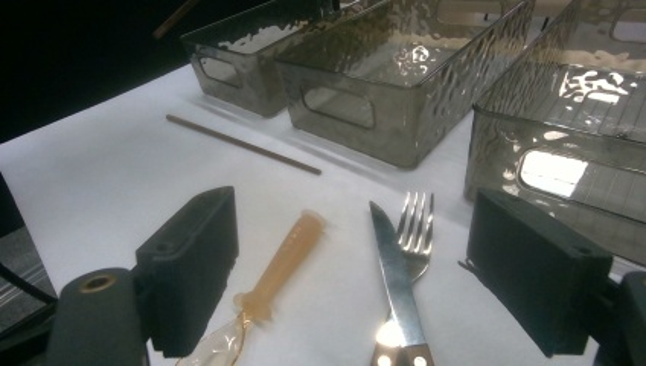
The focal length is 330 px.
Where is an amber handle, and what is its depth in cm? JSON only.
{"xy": [299, 241], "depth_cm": 22.9}
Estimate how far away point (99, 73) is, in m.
0.70
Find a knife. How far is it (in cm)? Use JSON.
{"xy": [395, 278], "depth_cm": 19.8}
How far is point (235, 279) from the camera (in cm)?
22.6
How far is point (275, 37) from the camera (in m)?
0.53
